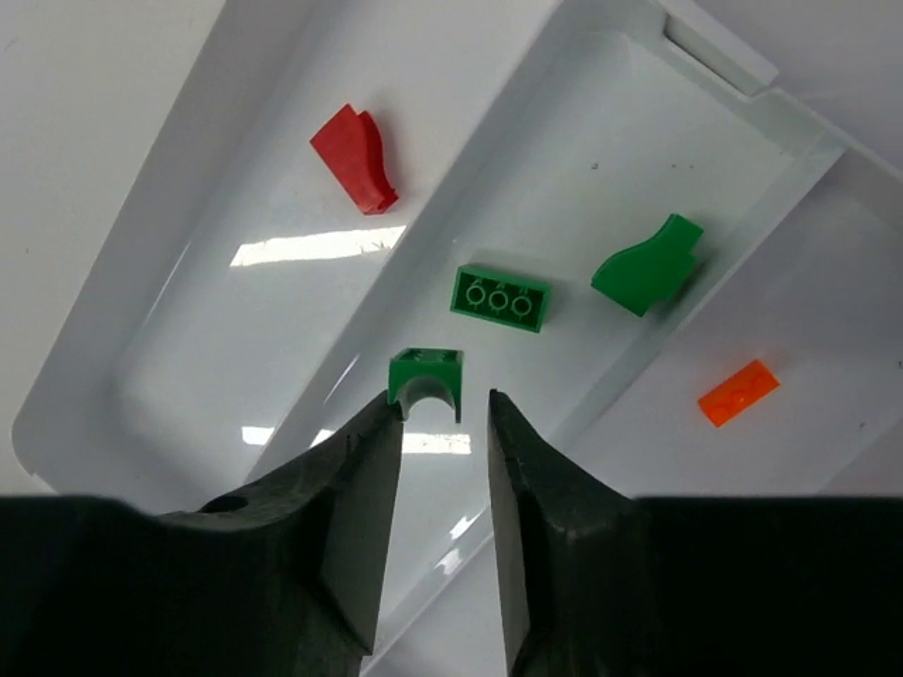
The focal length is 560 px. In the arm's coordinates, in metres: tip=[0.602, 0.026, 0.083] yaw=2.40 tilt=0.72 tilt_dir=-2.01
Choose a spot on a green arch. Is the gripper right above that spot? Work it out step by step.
Green arch: at (425, 375)
Spot straight below the gripper: (487, 357)
Error right in the picture ≈ -0.005 m
Error up in the picture ≈ 0.007 m, after correcting for the viewing angle (in raw pixels, the point is below the landing spot)
Picture right, in the arm's axes = (cos(yaw), sin(yaw)) = (cos(2.40), sin(2.40)) = (-0.737, 0.675)
Picture up, in the arm's axes = (-sin(yaw), cos(yaw)) = (-0.675, -0.737)
Move = error right · picture right + error up · picture up = -0.005 · (-0.737, 0.675) + 0.007 · (-0.675, -0.737) = (-0.001, -0.009) m
Target = tip + move = (0.602, 0.026) + (-0.001, -0.009) = (0.601, 0.017) m
Distance to move = √((-0.001)² + (-0.009)²) = 0.009 m
Lined up (within 0.02 m)? 0.009 < 0.02, so yes
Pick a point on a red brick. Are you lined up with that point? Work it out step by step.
Red brick: at (356, 158)
Spot straight below the gripper: (487, 357)
Error right in the picture ≈ -0.042 m
Error up in the picture ≈ 0.070 m
Picture right, in the arm's axes = (cos(yaw), sin(yaw)) = (cos(2.40), sin(2.40)) = (-0.737, 0.675)
Picture up, in the arm's axes = (-sin(yaw), cos(yaw)) = (-0.675, -0.737)
Move = error right · picture right + error up · picture up = -0.042 · (-0.737, 0.675) + 0.070 · (-0.675, -0.737) = (-0.016, -0.080) m
Target = tip + move = (0.602, 0.026) + (-0.016, -0.080) = (0.586, -0.054) m
Distance to move = √((-0.016)² + (-0.080)²) = 0.082 m
Lined up (within 0.02 m)? 0.082 ≥ 0.02, so no
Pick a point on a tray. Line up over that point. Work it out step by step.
Tray: at (184, 381)
Spot straight below the gripper: (487, 357)
Error right in the picture ≈ -0.135 m
Error up in the picture ≈ -0.020 m
Picture right, in the arm's axes = (cos(yaw), sin(yaw)) = (cos(2.40), sin(2.40)) = (-0.737, 0.675)
Picture up, in the arm's axes = (-sin(yaw), cos(yaw)) = (-0.675, -0.737)
Move = error right · picture right + error up · picture up = -0.135 · (-0.737, 0.675) + (-0.020) · (-0.675, -0.737) = (0.113, -0.076) m
Target = tip + move = (0.602, 0.026) + (0.113, -0.076) = (0.715, -0.050) m
Distance to move = √(0.113² + (-0.076)²) = 0.136 m
Lined up before the move (within 0.02 m)? 0.136 ≥ 0.02, so no
